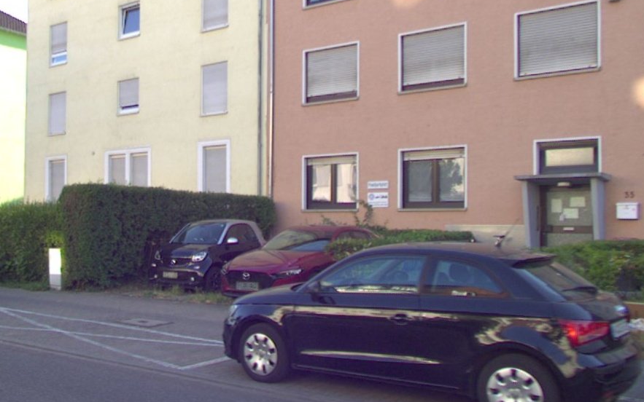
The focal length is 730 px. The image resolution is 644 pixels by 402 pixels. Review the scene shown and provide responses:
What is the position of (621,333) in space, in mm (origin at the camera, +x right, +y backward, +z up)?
(2268, -6250, -1010)

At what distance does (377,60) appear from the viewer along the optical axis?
20.1 m

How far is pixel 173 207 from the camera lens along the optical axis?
56.1 ft

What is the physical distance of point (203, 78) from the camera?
2316 centimetres

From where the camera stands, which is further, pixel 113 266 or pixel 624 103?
pixel 624 103

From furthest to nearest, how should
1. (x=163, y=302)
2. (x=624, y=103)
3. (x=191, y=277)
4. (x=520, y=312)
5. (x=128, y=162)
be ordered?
(x=128, y=162)
(x=624, y=103)
(x=191, y=277)
(x=163, y=302)
(x=520, y=312)

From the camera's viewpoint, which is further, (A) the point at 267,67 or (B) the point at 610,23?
(A) the point at 267,67

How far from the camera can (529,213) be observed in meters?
17.5

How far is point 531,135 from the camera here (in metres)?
18.1

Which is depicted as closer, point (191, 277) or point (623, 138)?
point (191, 277)

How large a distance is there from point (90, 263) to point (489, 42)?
35.4 feet

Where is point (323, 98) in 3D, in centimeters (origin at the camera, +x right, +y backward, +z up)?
(-2, -2103, 283)

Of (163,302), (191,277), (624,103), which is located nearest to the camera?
(163,302)

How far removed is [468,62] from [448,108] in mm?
1141

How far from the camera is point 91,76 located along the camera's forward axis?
2595cm

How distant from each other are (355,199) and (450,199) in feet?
8.38

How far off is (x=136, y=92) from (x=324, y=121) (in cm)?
763

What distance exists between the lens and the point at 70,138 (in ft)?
86.8

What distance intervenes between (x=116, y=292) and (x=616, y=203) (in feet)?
35.7

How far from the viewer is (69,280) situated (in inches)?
593

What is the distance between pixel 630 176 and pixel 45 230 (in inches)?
498

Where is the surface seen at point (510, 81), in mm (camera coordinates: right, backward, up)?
(4284, -18315, 2717)

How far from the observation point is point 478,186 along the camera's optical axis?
18620 millimetres
